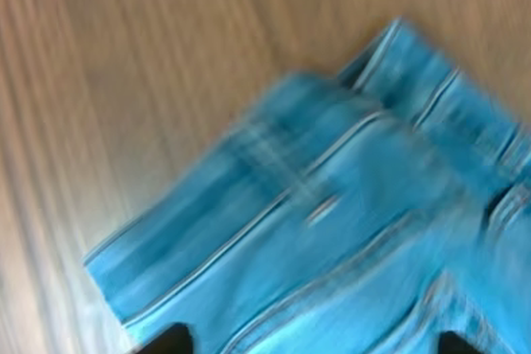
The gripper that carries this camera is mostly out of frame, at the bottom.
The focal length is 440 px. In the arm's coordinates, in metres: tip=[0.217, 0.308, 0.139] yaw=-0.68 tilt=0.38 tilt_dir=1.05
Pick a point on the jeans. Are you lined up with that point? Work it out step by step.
Jeans: at (376, 224)
Going straight down, the gripper lands at: (331, 235)
Error right in the picture ≈ 0.024 m
Error up in the picture ≈ 0.007 m
Picture right, in the arm's axes = (cos(yaw), sin(yaw)) = (cos(-0.68), sin(-0.68)) = (0.778, -0.629)
Picture up, in the arm's axes = (-sin(yaw), cos(yaw)) = (0.629, 0.778)
Move = error right × picture right + error up × picture up = 0.024 × (0.778, -0.629) + 0.007 × (0.629, 0.778) = (0.023, -0.010) m
Goal = tip + move = (0.217, 0.308) + (0.023, -0.010) = (0.240, 0.298) m
Distance to move = √(0.023² + (-0.010)²) = 0.025 m
Lined up (within 0.02 m)? 0.025 ≥ 0.02, so no
